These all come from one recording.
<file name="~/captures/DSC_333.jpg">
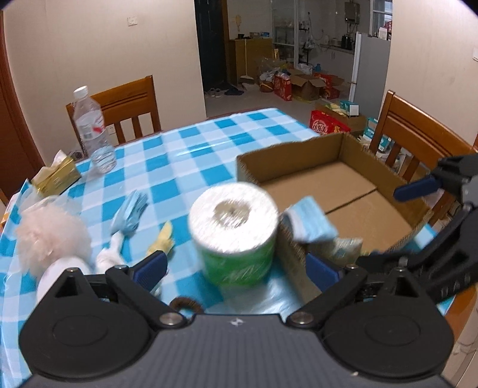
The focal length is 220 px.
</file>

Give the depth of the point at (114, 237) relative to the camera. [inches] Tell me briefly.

The depth is 12.6 inches.

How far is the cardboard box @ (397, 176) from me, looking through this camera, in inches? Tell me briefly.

Maybe 12.7 inches.

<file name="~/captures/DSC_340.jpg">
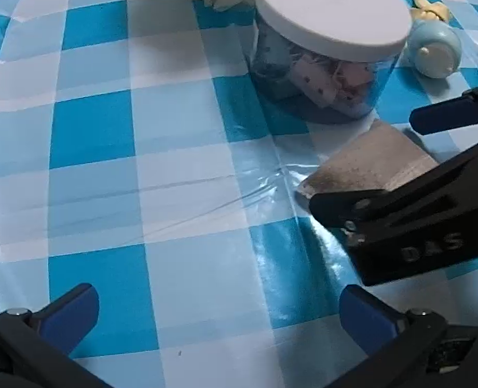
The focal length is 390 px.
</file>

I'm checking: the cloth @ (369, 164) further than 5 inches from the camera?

Yes.

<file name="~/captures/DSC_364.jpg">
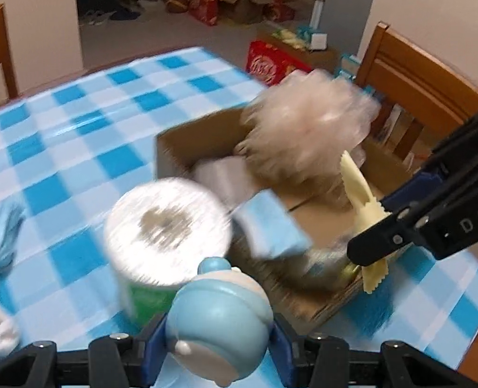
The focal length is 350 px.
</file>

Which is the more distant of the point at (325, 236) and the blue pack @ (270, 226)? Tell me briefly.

The more distant is the point at (325, 236).

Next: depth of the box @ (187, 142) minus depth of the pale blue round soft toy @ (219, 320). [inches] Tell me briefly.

11.6 inches more distance.

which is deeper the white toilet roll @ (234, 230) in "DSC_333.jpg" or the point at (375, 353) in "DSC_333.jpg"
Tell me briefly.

The white toilet roll @ (234, 230) in "DSC_333.jpg" is further.

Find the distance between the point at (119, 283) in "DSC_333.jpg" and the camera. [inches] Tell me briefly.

Its depth is about 3.1 inches.

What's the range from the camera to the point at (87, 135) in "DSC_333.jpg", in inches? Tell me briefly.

That's 16.0 inches.

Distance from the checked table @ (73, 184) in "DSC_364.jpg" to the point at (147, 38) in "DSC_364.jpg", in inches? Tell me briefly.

About 104.1 inches apart.

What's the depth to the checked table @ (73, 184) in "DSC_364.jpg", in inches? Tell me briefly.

16.5 inches or so.

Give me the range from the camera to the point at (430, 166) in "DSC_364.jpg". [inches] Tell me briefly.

I'd estimate 8.1 inches.

